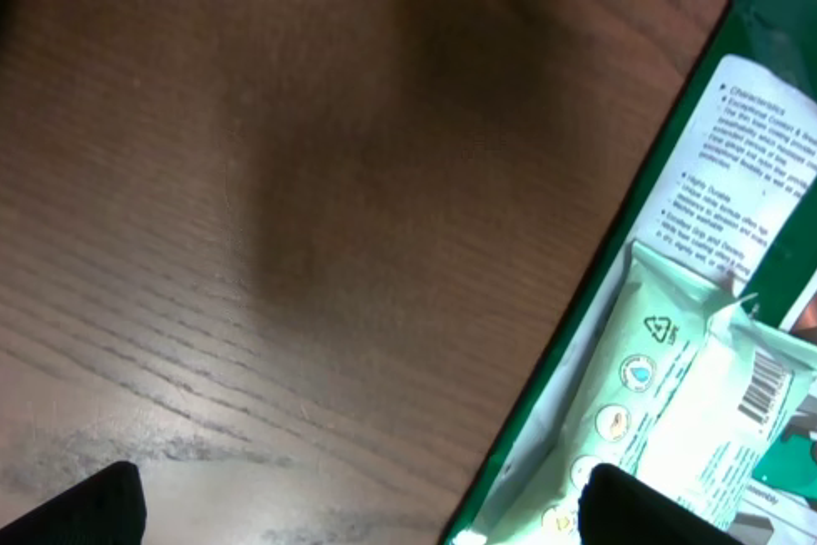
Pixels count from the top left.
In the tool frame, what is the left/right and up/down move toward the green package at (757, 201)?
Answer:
right: 5.8 inches, up: 0.7 inches
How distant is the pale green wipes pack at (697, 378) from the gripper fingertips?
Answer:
approx. 5.8 inches
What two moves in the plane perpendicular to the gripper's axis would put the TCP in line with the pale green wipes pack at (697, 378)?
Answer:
right: 4.6 inches, down: 1.3 inches
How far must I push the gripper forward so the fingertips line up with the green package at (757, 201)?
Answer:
approx. 4.9 inches
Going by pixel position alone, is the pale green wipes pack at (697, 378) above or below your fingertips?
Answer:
above
